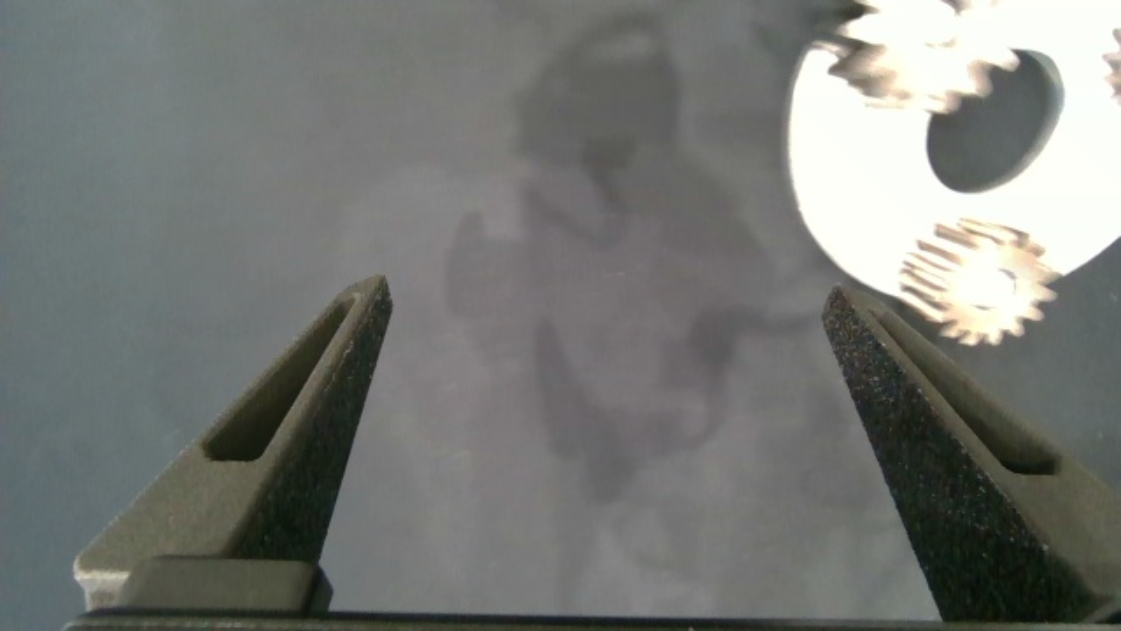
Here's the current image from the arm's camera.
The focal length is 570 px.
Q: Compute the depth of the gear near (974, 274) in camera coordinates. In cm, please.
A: 21.8 centimeters
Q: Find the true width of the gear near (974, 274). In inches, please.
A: 1.7 inches
